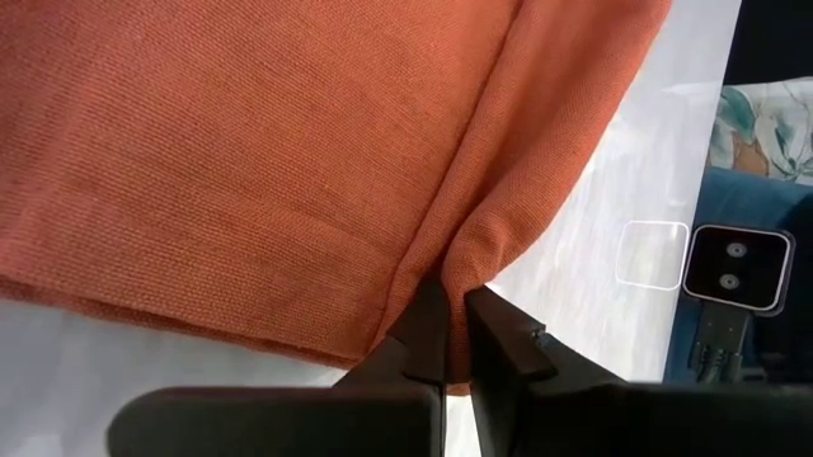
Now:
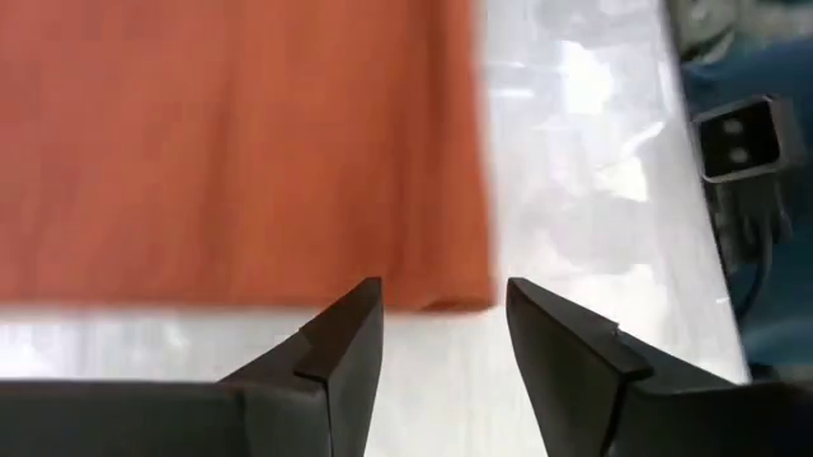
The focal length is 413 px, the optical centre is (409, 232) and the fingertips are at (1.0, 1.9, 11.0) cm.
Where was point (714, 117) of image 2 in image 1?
[721, 231]
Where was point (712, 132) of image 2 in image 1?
[711, 247]
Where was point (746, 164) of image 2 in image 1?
[732, 295]
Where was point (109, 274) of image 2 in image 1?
out of view
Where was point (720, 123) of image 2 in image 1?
[725, 242]
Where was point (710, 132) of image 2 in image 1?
[710, 246]
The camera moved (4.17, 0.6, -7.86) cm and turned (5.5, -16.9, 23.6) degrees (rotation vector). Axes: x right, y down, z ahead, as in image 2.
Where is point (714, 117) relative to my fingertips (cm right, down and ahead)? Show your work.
In image 1: (721, 231)
Lens distortion: small
With the camera's turn undone = (721, 231) rotated by (-5.5, 16.9, -23.6) degrees = (935, 80)
Disparity in x = 935 - 714 = 221 px
Pixels from centre = 935 - 409 = 526 px
Depth = (focal length · move right - pixels from centre · move ahead) / disparity = (413 · 4.17 - 526 · (-7.86)) / 221 = (1722.21 - (-4134.36)) / 221 = 5856.57 / 221 = 26.5 cm
Right of the camera ≈ 19.8 cm
Down from the camera ≈ -7.5 cm
From the fingertips = (right, down, depth) - fingertips = (19.8, -7.5, 26.5) - (1.0, 1.9, 11.0) = (18.8, -9.4, 15.5) cm
If I closed now, would that point be between the fingertips? no
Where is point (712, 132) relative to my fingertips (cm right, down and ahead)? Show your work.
In image 1: (711, 247)
Lens distortion: small
With the camera's turn undone = (711, 247) rotated by (-5.5, 16.9, -23.6) degrees = (931, 105)
Disparity in x = 931 - 712 = 219 px
Pixels from centre = 931 - 409 = 522 px
Depth = (focal length · move right - pixels from centre · move ahead) / disparity = (413 · 4.17 - 522 · (-7.86)) / 219 = (1722.21 - (-4102.92)) / 219 = 5825.13 / 219 = 26.6 cm
Right of the camera ≈ 19.7 cm
Down from the camera ≈ -6.5 cm
From the fingertips = (right, down, depth) - fingertips = (19.7, -6.5, 26.6) - (1.0, 1.9, 11.0) = (18.7, -8.4, 15.6) cm
If I closed now, would that point be between the fingertips? no
